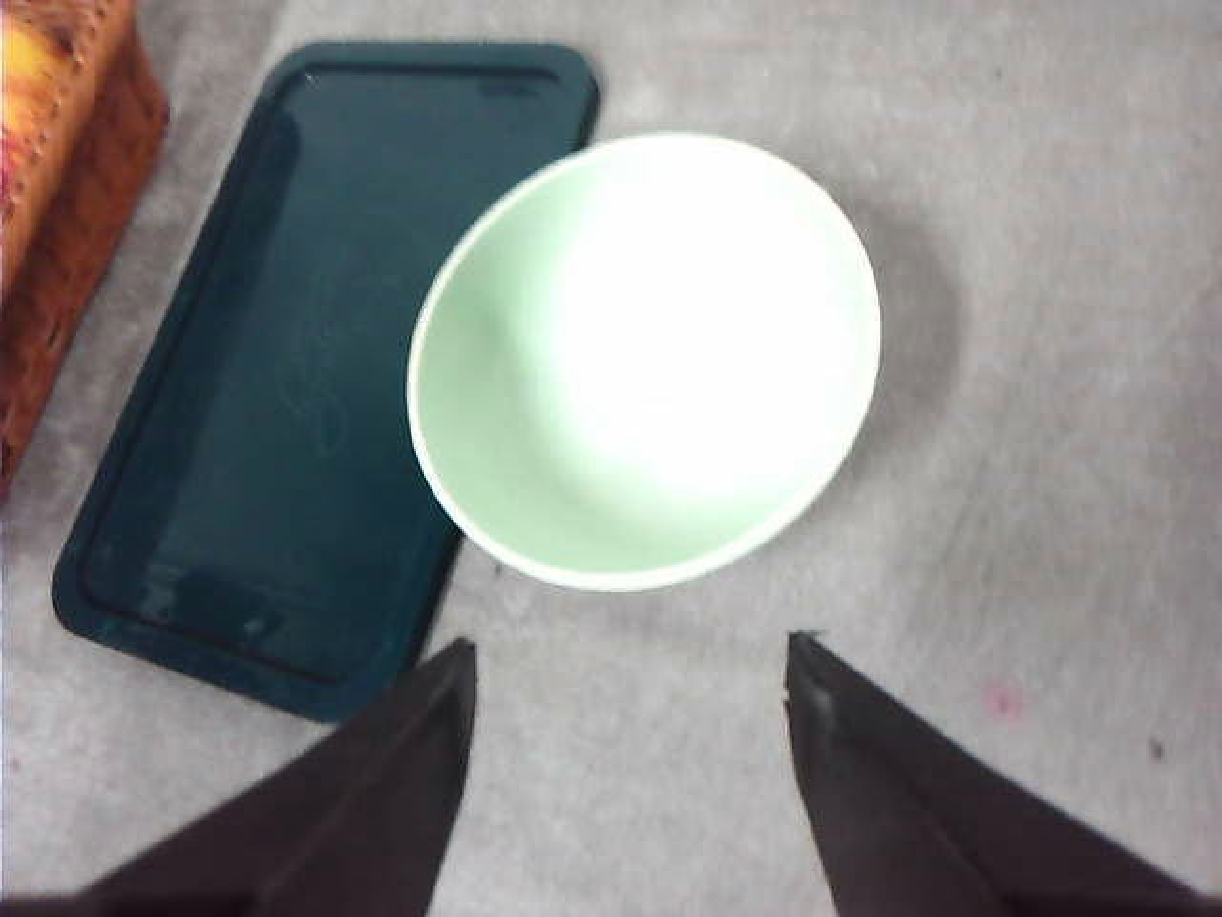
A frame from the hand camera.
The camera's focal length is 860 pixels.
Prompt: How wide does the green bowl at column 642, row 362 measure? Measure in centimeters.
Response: 13.8 centimetres, roughly.

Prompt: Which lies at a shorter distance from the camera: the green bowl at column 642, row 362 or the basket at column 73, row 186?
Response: Looks like the green bowl.

